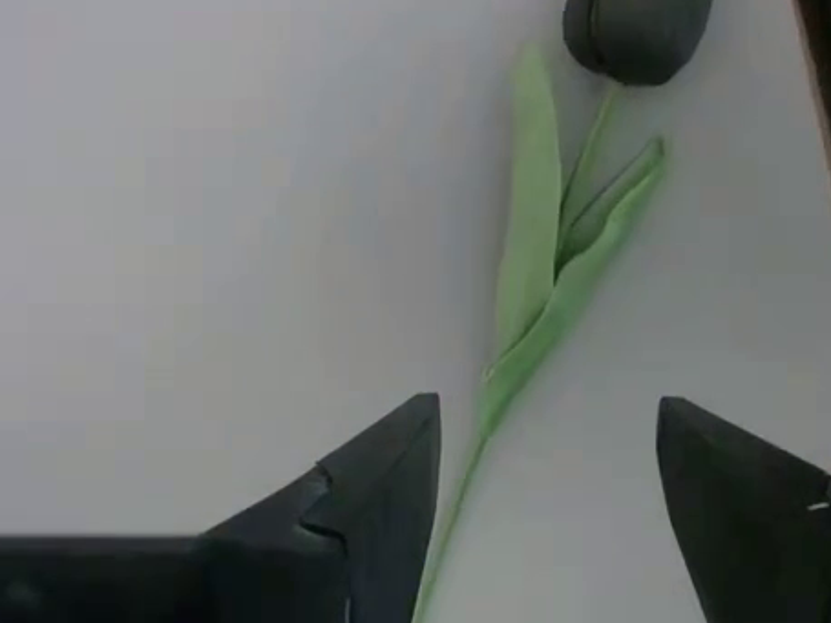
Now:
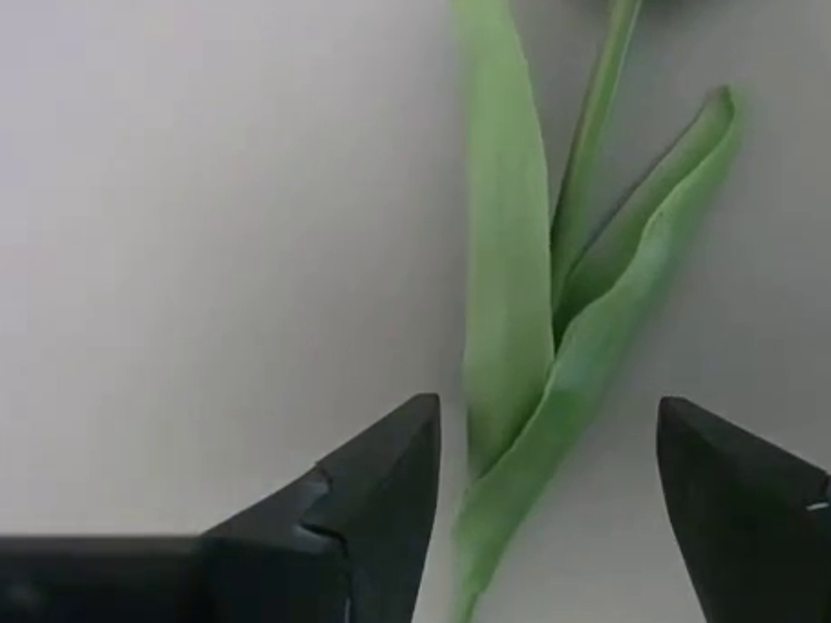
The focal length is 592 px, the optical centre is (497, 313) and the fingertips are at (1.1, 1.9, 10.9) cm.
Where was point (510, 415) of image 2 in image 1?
[523, 321]
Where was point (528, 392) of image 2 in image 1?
[535, 309]
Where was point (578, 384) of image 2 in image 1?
[563, 308]
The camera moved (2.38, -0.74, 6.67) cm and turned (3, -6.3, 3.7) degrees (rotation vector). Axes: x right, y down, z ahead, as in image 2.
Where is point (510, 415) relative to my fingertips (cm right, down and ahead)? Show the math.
Same point in image 1: (523, 321)
Lens distortion: small
Corrected for the turn = (523, 321) rotated by (-3, 6.3, -3.7) degrees = (590, 348)
Shift in x = 590 - 510 = 80 px
Pixels from centre = 590 - 497 = 93 px
Depth = (focal length × move right - pixels from centre × move ahead) / shift = (592 × 2.38 - 93 × 6.67) / 80 = (1408.96 - 620.31) / 80 = 788.65 / 80 = 9.9 cm
Right of the camera = (x - centre x) × depth / focal length = (510 - 497) × 9.9 / 592 = 0.2 cm
Down from the camera = (y - centre y) × depth / focal length = (415 - 313) × 9.9 / 592 = 1.7 cm
From the fingertips = (right, down, depth) - fingertips = (0.2, 1.7, 9.9) - (1.1, 1.9, 10.9) = (-0.9, -0.2, -1.0) cm
Would the fingertips close on that exact spot? yes
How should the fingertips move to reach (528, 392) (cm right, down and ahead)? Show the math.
Same point in image 1: (535, 309)
Lens distortion: small
Corrected for the turn = (535, 309) rotated by (-3, 6.3, -3.7) degrees = (602, 336)
Shift in x = 602 - 528 = 74 px
Pixels from centre = 602 - 497 = 105 px
Depth = (focal length × move right - pixels from centre × move ahead) / shift = (592 × 2.38 - 105 × 6.67) / 74 = (1408.96 - 700.35) / 74 = 708.61 / 74 = 9.6 cm
Right of the camera = (x - centre x) × depth / focal length = (528 - 497) × 9.6 / 592 = 0.5 cm
Down from the camera = (y - centre y) × depth / focal length = (392 - 313) × 9.6 / 592 = 1.3 cm
From the fingertips = (right, down, depth) - fingertips = (0.5, 1.3, 9.6) - (1.1, 1.9, 10.9) = (-0.6, -0.6, -1.3) cm
Would the fingertips close on that exact spot? maybe
